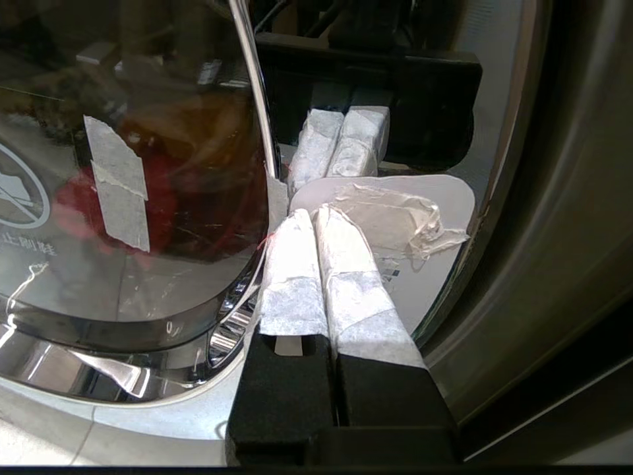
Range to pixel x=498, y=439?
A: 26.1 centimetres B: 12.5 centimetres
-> A
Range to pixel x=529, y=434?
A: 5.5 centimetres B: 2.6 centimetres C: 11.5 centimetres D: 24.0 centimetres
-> D
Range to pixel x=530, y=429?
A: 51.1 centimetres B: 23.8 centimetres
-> B
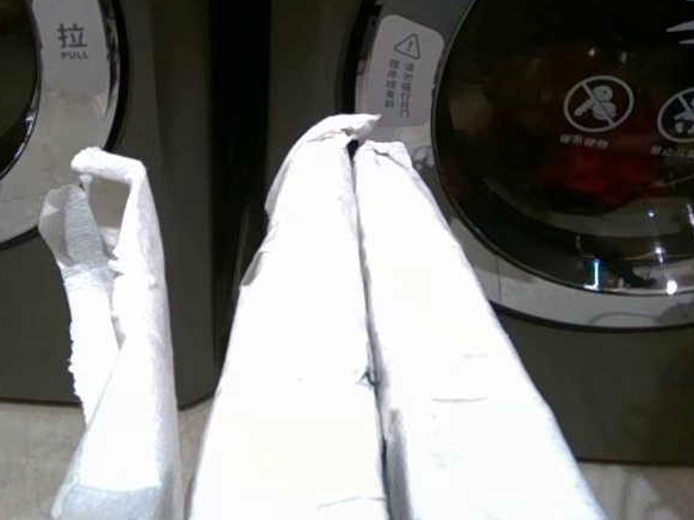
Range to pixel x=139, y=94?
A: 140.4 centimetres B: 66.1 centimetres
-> B
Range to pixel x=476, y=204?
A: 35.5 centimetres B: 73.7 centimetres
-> B
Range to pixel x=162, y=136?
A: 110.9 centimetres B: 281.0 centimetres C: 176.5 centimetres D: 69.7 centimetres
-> D
